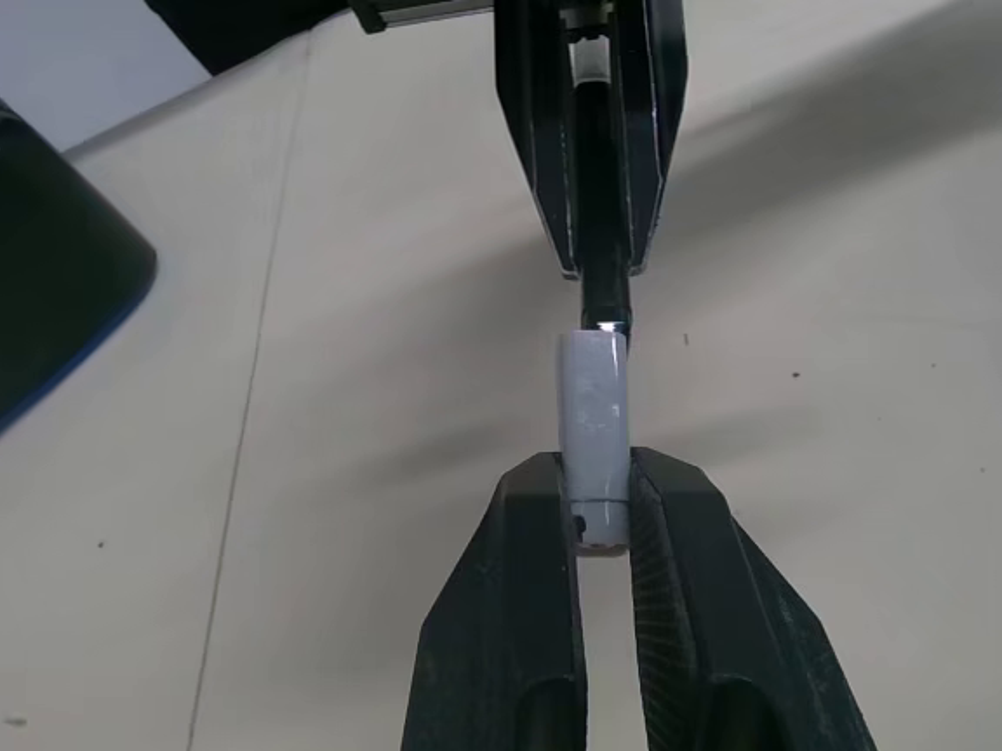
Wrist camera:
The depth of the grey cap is 9.4 centimetres.
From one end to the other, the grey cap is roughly 3.2 centimetres.
